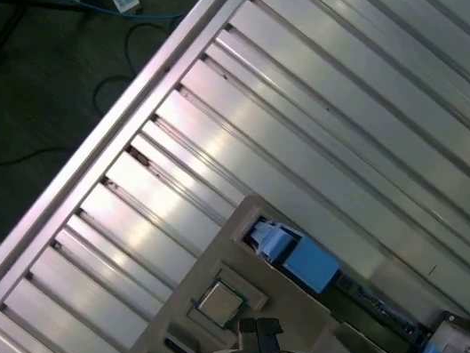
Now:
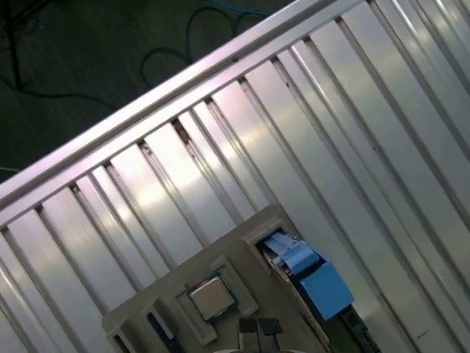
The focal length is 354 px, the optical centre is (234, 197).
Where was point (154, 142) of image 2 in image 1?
[116, 175]
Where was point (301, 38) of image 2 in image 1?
[223, 28]
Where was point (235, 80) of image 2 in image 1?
[173, 89]
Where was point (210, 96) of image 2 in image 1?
[154, 113]
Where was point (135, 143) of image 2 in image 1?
[99, 182]
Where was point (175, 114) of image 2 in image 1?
[127, 141]
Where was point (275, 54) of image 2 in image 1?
[203, 51]
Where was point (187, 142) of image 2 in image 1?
[147, 164]
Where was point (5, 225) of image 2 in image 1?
[2, 302]
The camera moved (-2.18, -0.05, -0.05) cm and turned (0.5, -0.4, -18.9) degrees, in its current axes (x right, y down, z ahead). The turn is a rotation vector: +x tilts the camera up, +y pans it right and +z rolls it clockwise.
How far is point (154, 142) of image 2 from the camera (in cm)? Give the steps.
In image 1: (116, 175)
Lens distortion: small
Without the rotation = (116, 175) rotated by (-0.5, 0.4, 18.9) degrees = (132, 142)
Disparity in x = 132 − 154 = -22 px
Pixels from centre = 132 − 234 = -102 px
Depth = (focal length × move right − pixels from centre × move ahead) / disparity = (354 × (-2.18) − (-102) × (-0.05)) / (-22) = (-771.72 − 5.1) / (-22) = -776.82 / (-22) = 35.3 cm
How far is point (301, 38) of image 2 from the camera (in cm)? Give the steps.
In image 1: (223, 28)
Lens distortion: small
Without the rotation = (223, 28) rotated by (-0.5, 0.4, 18.9) degrees = (280, 38)
Disparity in x = 280 − 301 = -21 px
Pixels from centre = 280 − 234 = 46 px
Depth = (focal length × move right − pixels from centre × move ahead) / disparity = (354 × (-2.18) − 46 × (-0.05)) / (-21) = (-771.72 − (-2.3)) / (-21) = -769.42 / (-21) = 36.6 cm
